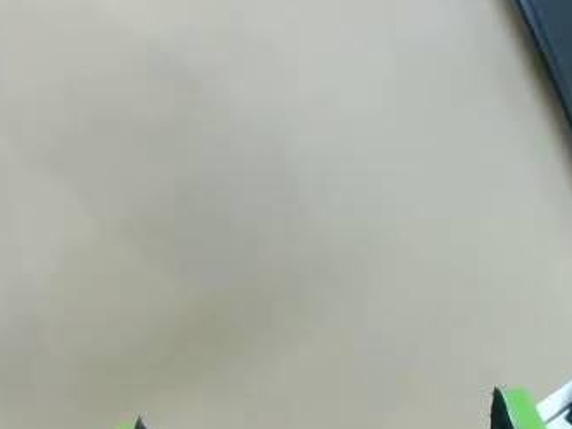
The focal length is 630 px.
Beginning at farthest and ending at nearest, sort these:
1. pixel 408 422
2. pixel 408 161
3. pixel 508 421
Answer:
pixel 408 422 > pixel 408 161 > pixel 508 421

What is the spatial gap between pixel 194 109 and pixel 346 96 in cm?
7.6

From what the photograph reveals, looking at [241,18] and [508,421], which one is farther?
[241,18]

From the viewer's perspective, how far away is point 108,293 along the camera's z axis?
0.314 metres

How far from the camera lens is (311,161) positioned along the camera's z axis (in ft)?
1.034

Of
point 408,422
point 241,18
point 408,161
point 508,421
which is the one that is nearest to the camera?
point 508,421

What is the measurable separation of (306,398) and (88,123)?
18.8 cm

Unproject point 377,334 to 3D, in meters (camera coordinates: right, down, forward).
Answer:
(0.050, 0.067, 0.341)

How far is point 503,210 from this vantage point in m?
0.337

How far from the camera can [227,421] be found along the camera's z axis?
0.338 m

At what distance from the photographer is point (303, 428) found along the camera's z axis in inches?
13.62

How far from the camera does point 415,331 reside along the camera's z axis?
1.129 feet

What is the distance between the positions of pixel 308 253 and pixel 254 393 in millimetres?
85

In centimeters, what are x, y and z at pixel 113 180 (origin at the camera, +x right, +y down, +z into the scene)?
(-8.6, -1.6, 30.2)

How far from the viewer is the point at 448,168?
32.7 centimetres

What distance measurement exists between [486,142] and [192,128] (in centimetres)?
15.6

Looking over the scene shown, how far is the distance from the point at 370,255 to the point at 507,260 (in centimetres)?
8.3

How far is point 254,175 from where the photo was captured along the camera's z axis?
31.2cm

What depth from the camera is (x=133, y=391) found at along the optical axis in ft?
1.072

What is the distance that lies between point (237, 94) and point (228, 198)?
0.169 feet

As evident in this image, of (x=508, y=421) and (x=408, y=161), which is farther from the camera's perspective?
(x=408, y=161)

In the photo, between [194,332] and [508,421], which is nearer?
[508,421]

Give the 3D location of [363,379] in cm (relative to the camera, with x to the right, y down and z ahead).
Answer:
(4.3, 9.4, 34.6)
